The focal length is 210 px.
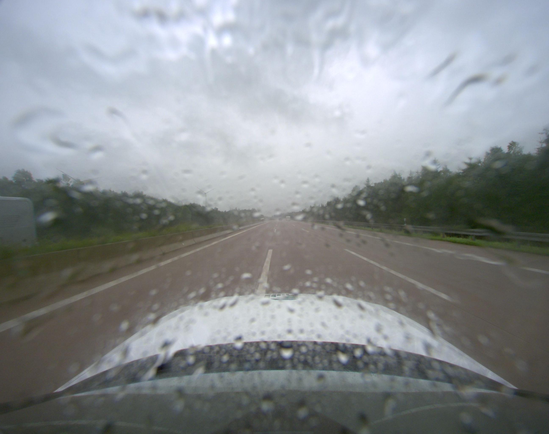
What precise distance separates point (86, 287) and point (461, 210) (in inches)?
1446

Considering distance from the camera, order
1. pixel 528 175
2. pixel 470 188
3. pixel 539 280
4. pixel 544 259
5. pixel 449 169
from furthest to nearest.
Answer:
pixel 449 169 > pixel 470 188 > pixel 528 175 > pixel 544 259 > pixel 539 280

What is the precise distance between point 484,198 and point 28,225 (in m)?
42.2

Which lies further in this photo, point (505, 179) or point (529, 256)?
point (505, 179)

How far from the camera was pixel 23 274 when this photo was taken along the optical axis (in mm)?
4122

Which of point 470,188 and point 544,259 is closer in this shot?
point 544,259

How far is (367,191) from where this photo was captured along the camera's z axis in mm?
59271

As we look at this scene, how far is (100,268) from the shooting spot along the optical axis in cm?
577

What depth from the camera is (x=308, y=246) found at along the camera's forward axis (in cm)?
1045

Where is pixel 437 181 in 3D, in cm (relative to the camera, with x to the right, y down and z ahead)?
(2524, -536, 3269)

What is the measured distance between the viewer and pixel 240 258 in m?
7.99

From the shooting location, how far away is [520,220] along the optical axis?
21.2 meters

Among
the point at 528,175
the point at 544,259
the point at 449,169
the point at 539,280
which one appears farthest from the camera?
the point at 449,169

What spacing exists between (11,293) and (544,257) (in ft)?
48.2

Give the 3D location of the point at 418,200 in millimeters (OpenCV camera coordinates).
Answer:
(24543, -2692, 35869)

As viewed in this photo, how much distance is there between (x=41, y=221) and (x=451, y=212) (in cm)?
4003

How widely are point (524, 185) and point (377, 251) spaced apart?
2605 centimetres

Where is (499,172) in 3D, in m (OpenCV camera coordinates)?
(26.08, -5.08, 24.19)

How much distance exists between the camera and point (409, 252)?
8.18m

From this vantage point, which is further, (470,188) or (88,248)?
(470,188)

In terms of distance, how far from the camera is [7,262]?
3.95 m

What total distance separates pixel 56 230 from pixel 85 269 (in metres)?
5.85

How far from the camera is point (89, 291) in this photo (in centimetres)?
442
